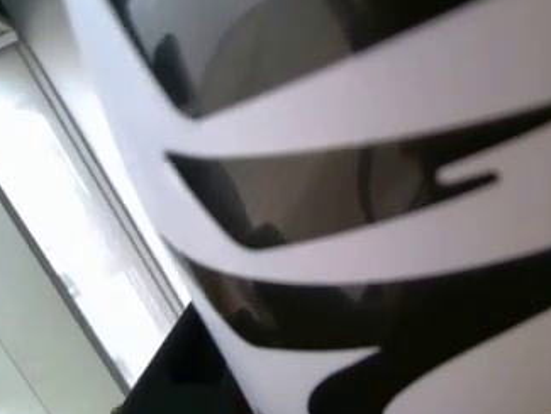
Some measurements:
- quick q: the spot at pixel (387, 246) under 7 cm from the cam? Answer yes or no.
- Yes
- Could you tell me how far apart the spot at pixel (387, 246) and the spot at pixel (455, 365) really are?
- 1.5 cm
- How far is the spot at pixel (455, 365) from where the picture was taken?
- 5.2 cm
- How far away from the viewer does the spot at pixel (275, 365) sit?
- 6.1 cm
